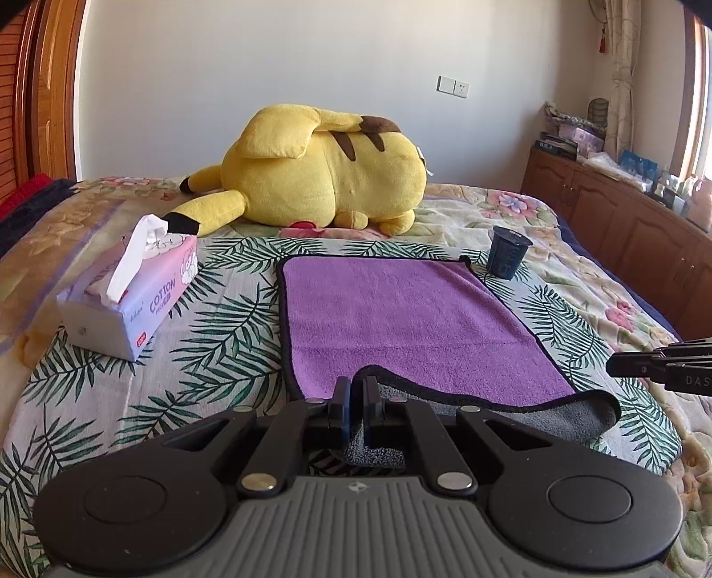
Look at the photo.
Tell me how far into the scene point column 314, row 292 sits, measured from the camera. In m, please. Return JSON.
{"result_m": 0.338}
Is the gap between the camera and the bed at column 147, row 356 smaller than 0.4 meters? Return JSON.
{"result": true}
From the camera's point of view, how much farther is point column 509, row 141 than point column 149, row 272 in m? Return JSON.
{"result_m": 1.223}
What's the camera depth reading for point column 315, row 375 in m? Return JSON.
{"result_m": 0.243}
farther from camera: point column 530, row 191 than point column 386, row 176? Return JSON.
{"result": true}
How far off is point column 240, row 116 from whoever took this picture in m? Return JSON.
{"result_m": 1.189}
